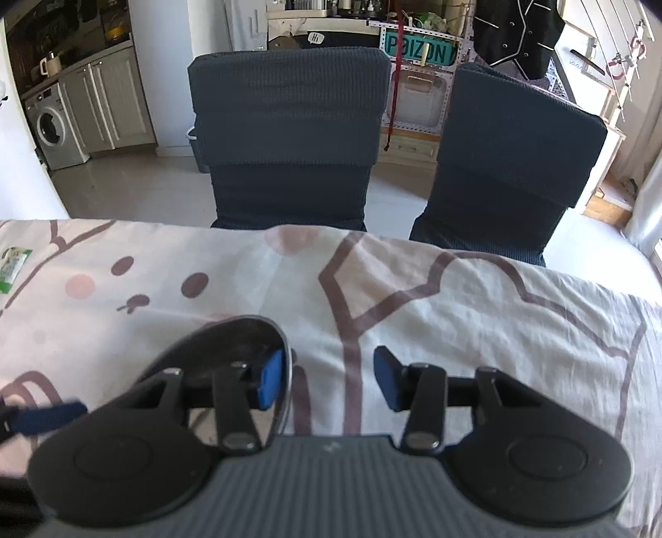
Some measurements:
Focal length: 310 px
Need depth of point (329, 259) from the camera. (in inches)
10.0in
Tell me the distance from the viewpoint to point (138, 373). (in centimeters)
18.7cm
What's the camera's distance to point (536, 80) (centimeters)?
101.6cm
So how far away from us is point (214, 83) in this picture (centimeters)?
47.2cm
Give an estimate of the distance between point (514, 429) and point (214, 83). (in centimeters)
64.3cm
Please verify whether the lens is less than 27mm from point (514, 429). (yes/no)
no
